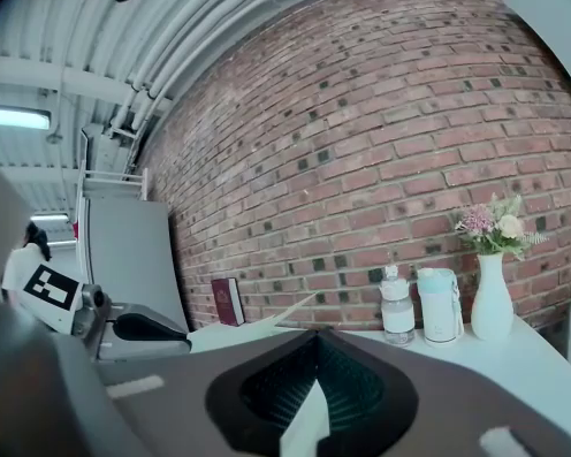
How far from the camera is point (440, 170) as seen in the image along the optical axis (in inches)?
13.68

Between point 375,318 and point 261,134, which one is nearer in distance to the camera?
point 375,318

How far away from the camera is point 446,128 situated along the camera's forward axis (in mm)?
329

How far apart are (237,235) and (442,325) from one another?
776 millimetres

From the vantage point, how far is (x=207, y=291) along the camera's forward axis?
93.7 centimetres

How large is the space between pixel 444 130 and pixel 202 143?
1160mm

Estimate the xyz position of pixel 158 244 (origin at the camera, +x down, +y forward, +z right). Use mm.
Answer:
(85, 1004, -800)

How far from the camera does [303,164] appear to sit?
1.935 feet

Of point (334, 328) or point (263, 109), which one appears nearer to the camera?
point (334, 328)

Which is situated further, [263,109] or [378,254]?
[263,109]

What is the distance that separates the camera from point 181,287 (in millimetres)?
1148

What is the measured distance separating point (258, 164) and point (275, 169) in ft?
0.32

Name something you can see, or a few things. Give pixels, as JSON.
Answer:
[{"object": "raised cover", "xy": [275, 315]}]

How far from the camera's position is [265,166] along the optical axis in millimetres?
687

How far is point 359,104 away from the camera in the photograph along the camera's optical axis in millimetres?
474

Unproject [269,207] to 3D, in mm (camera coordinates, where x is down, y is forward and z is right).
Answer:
(-79, 670, -60)

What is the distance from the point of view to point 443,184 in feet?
1.12

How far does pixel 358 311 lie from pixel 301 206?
1.291 ft
